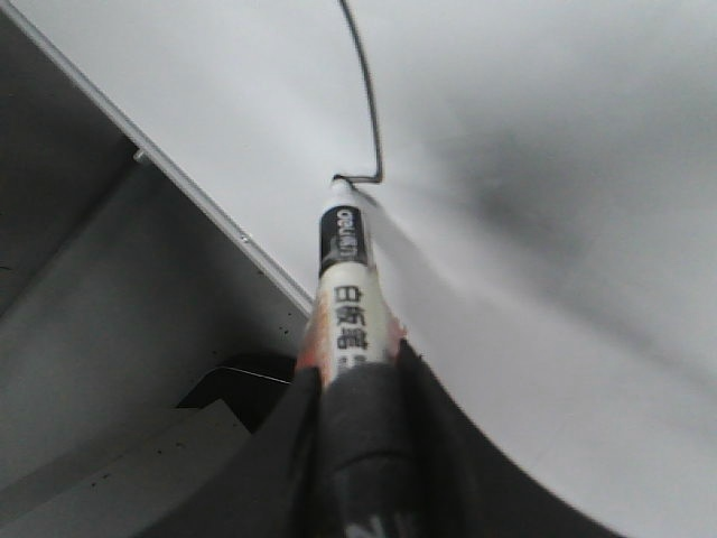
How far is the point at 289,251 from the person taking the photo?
0.260 metres

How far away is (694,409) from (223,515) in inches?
4.41

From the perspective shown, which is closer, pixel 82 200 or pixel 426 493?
pixel 426 493

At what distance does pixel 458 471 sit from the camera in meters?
0.073

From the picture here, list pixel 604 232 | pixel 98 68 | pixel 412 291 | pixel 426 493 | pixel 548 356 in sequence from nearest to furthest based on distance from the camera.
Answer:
pixel 426 493
pixel 604 232
pixel 548 356
pixel 412 291
pixel 98 68

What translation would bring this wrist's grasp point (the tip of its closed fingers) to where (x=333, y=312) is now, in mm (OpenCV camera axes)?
(-8, -19, 7)

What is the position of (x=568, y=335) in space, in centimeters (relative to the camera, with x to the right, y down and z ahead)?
(5.6, 2.1, 14.5)

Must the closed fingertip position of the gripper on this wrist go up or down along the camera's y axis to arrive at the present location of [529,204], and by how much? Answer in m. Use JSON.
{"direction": "up", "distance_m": 0.044}

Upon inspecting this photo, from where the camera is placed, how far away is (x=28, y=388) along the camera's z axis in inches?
46.17

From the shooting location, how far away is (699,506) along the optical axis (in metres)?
0.144

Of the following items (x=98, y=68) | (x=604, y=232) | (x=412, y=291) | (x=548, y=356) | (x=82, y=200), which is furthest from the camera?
(x=82, y=200)

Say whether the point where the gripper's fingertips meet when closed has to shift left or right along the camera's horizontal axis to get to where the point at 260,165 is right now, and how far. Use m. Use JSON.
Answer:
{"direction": "left", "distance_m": 0.042}

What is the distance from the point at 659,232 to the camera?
0.110 meters

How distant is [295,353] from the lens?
1.031m

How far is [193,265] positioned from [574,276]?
1055 mm

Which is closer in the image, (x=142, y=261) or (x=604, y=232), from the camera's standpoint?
(x=604, y=232)

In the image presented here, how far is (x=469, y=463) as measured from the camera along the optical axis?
7.5cm

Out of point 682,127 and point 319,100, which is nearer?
point 682,127

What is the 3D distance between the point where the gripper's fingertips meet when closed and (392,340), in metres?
0.015

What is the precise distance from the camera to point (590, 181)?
0.114m

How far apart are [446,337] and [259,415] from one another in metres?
0.724

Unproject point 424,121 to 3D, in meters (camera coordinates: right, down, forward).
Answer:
(0.018, -0.034, 0.141)

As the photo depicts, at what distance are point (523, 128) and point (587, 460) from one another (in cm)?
10.9

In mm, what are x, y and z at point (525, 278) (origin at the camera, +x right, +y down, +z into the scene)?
(45, 6, 146)

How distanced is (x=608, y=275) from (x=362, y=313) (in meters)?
0.056

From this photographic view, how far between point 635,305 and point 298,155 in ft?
0.396

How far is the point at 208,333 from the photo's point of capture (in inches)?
42.55
